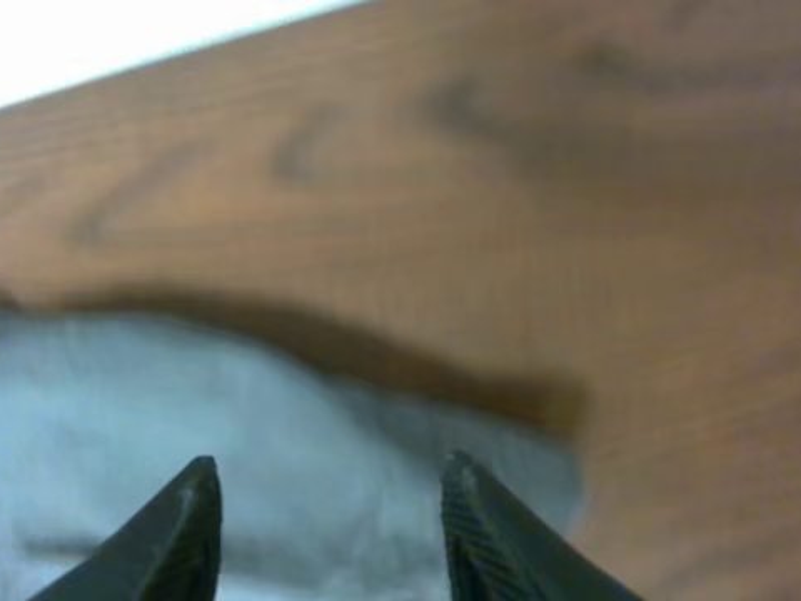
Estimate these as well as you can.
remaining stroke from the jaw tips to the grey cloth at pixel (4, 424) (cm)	19.7
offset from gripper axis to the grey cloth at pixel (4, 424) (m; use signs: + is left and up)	[+0.201, -0.138]
